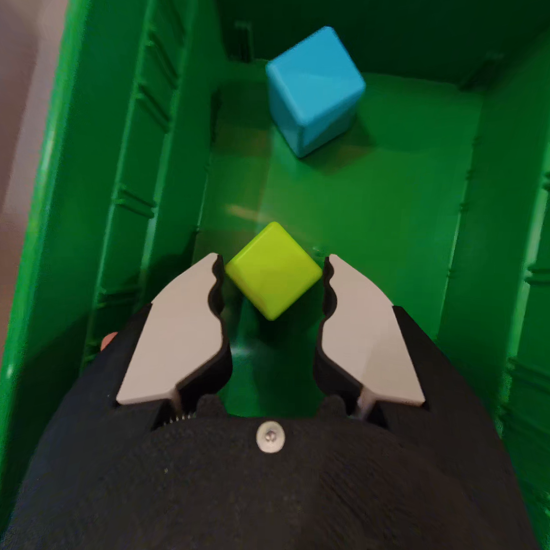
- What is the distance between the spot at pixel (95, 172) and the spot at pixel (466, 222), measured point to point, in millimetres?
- 209 millimetres
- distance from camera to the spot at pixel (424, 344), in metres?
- 0.076 metres
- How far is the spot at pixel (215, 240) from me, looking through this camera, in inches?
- 7.0 inches
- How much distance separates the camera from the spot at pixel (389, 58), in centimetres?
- 15.7 centimetres
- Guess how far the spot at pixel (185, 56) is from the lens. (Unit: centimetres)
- 12.8 centimetres
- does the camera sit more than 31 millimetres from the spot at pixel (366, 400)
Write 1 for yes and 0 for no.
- 1
